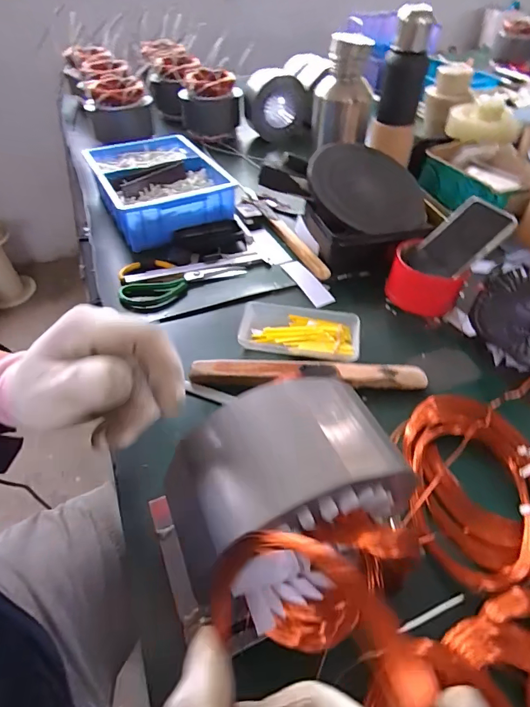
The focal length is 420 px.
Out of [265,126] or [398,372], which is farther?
[265,126]

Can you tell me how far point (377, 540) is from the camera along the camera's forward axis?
0.751ft

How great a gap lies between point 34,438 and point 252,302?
3.329 feet

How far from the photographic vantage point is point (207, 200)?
0.682 meters

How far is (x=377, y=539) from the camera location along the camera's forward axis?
22.9 cm

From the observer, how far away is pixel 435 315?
59.9cm

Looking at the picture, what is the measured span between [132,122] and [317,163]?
2.690 ft

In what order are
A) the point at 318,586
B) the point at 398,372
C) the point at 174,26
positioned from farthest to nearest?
the point at 174,26, the point at 398,372, the point at 318,586

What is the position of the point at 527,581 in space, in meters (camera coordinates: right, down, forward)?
(0.214, 0.185, 0.351)

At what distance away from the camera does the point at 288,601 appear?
0.921 ft

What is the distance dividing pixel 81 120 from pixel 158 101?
32.0 centimetres

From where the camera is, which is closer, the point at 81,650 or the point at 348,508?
the point at 348,508

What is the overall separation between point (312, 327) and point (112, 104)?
746 millimetres

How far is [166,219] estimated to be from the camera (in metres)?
0.681

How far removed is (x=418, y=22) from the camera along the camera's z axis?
0.654m

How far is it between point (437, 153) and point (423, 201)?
0.730 ft

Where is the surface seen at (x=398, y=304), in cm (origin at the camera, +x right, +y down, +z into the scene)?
(19.5, -7.2, 61.5)

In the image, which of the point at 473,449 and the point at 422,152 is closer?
the point at 473,449

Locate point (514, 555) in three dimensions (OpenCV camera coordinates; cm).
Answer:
(21.6, 17.5, 37.3)

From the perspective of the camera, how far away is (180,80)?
104.7 centimetres

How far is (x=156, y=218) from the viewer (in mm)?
665

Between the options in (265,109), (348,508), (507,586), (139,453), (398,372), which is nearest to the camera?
(348,508)

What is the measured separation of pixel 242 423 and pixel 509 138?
3.195 ft
